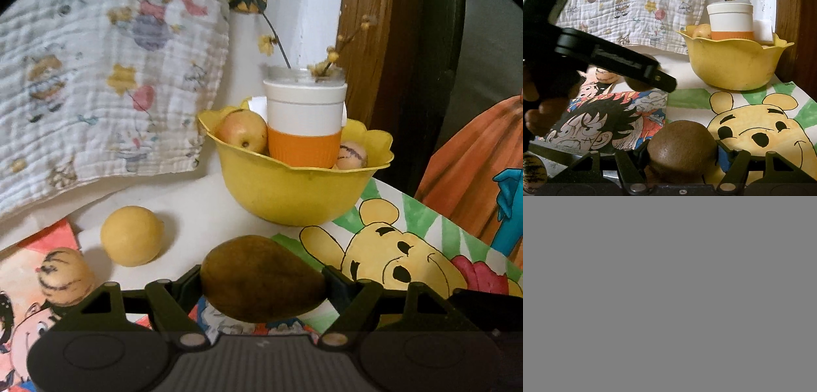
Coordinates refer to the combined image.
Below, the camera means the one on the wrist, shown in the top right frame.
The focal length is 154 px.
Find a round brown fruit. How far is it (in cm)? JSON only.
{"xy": [680, 149], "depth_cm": 10.8}
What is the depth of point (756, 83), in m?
0.235
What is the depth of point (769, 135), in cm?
17.3
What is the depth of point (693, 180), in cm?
10.8
